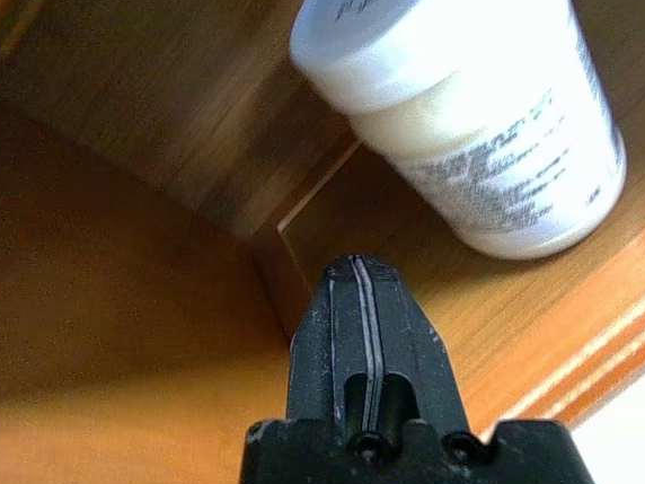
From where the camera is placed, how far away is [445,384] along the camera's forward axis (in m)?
0.068

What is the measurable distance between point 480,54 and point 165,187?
0.207 metres

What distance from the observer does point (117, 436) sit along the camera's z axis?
0.116m

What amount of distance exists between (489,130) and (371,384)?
0.206 ft

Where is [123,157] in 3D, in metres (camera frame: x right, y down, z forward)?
(-0.107, -0.046, 0.240)

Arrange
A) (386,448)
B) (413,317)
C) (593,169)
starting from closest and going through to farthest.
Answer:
(386,448), (413,317), (593,169)

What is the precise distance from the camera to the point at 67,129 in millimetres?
224

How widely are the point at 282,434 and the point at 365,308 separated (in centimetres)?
2.9

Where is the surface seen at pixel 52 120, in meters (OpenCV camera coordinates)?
(-0.133, -0.060, 0.220)

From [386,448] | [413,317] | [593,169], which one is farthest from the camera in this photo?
[593,169]

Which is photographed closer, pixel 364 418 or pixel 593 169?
pixel 364 418

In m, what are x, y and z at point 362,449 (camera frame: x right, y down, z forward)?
(0.006, 0.029, 0.061)

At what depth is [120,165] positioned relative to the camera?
9.55 inches

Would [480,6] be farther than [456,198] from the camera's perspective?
No

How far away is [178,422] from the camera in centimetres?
13.3

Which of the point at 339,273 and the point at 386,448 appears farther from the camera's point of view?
the point at 339,273

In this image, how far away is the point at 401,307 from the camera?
0.083 metres

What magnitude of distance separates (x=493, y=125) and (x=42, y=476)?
0.410 ft

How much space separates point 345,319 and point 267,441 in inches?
1.03

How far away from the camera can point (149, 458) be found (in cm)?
11.6

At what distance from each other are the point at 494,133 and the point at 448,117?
0.039 feet

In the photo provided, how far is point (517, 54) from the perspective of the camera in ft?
0.298

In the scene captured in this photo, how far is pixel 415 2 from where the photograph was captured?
3.33 inches
